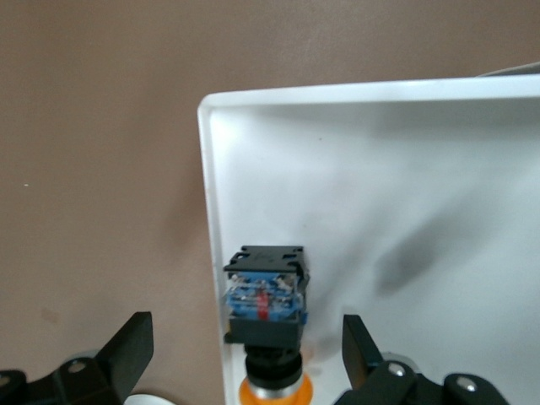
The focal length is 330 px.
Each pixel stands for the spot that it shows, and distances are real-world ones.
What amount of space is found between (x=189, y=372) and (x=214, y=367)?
46 mm

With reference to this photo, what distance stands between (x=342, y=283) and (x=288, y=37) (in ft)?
0.87

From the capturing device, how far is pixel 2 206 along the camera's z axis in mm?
466

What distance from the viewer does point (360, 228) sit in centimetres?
16.0

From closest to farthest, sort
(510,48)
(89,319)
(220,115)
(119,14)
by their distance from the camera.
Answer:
(220,115)
(510,48)
(119,14)
(89,319)

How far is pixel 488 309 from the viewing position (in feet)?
0.52

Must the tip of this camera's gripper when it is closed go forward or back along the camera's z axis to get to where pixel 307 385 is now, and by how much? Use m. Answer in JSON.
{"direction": "forward", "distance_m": 0.019}

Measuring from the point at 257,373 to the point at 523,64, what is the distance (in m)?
0.35

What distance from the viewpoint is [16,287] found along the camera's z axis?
0.51 m

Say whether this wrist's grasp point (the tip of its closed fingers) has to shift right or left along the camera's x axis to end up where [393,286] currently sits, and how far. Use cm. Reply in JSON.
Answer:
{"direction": "right", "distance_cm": 7.3}

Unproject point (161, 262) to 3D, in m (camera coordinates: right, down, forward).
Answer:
(-0.151, 0.081, 0.446)

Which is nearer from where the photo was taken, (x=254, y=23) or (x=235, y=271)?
(x=235, y=271)

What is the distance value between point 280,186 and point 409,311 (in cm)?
9.5

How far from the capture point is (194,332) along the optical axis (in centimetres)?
47.3

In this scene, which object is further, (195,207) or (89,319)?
(89,319)

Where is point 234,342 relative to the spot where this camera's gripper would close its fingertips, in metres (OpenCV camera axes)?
(-0.008, 0.012, 0.004)

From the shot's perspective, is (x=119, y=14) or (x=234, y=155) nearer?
(x=234, y=155)

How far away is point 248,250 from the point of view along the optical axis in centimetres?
16.9

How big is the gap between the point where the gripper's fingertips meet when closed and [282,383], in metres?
0.04

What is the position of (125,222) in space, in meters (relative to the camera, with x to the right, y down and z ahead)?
(-0.197, 0.025, 0.436)

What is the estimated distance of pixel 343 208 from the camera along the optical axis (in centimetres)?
15.8

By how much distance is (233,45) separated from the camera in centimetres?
34.2

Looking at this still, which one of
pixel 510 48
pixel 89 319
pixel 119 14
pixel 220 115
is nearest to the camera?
pixel 220 115

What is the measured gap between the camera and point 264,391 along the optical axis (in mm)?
171

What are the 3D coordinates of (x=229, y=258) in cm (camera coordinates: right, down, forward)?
(-2.2, 2.9, 17.3)

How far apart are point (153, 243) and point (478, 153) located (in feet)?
1.30

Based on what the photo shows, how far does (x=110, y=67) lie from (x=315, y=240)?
343 mm
